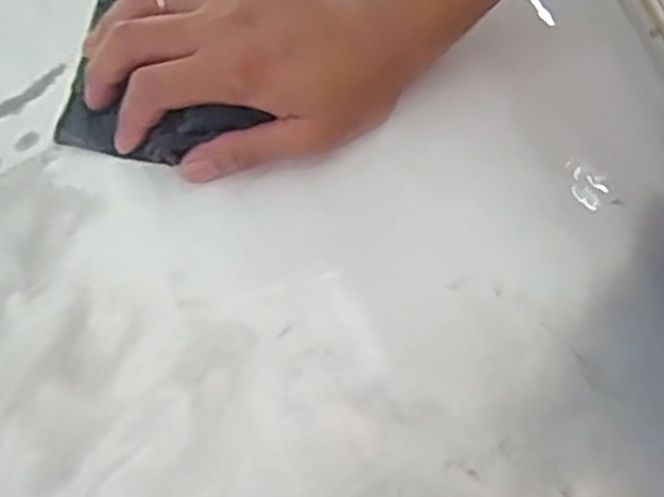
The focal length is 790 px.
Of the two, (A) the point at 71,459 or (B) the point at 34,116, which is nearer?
(A) the point at 71,459

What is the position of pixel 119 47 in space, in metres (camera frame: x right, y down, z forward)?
(-0.096, -0.095, 0.410)

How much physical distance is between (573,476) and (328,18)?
256mm

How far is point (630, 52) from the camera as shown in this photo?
1.400 feet

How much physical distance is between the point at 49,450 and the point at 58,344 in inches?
1.98

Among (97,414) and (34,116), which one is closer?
(97,414)

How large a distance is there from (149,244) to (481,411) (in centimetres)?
18.6

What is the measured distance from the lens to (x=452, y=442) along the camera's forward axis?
0.382 m

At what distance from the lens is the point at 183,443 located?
0.399 meters

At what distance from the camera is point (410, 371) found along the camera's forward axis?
1.282 ft

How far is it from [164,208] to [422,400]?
16.3 centimetres

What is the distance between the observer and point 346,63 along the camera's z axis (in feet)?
1.300

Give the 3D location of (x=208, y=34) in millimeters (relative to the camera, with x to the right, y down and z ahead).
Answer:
(-55, -101, 400)

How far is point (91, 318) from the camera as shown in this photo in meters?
0.425

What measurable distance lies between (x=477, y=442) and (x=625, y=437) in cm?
7.4

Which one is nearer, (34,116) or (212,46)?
(212,46)

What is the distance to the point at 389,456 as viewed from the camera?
38.4cm

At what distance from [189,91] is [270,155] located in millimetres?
47

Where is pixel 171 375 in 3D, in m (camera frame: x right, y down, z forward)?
(-0.073, 0.061, 0.407)

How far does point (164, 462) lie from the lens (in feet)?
1.312

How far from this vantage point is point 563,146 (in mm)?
414
